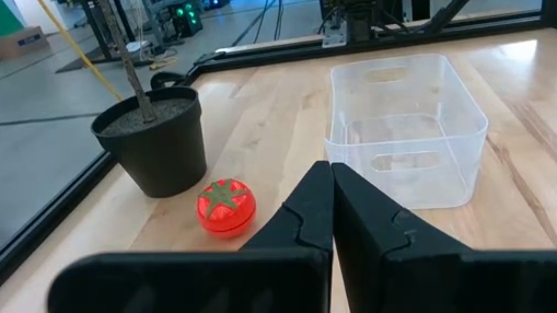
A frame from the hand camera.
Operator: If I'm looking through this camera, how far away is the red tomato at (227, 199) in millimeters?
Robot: In this image, the depth of the red tomato at (227, 199) is roughly 325 mm.
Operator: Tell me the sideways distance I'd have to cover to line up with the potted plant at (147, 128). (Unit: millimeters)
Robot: Lining my fingers up with the potted plant at (147, 128) takes a sideways move of 166 mm left.
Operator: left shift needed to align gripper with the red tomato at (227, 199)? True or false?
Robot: true
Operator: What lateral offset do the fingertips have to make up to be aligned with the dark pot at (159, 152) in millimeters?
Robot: The lateral move that lines the hand up with the dark pot at (159, 152) is 162 mm left.
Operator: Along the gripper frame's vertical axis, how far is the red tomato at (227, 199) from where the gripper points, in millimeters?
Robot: In the gripper's own frame, the vertical correction needed to align with the red tomato at (227, 199) is 125 mm down.
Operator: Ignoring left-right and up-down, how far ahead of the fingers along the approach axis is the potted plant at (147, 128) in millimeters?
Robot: Ignoring sideways offset, the potted plant at (147, 128) is ahead of the fingertips along the tool axis by 233 mm.
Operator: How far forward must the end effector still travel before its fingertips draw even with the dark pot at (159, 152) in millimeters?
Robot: Ignoring sideways offset, the dark pot at (159, 152) is ahead of the fingertips along the tool axis by 243 mm.
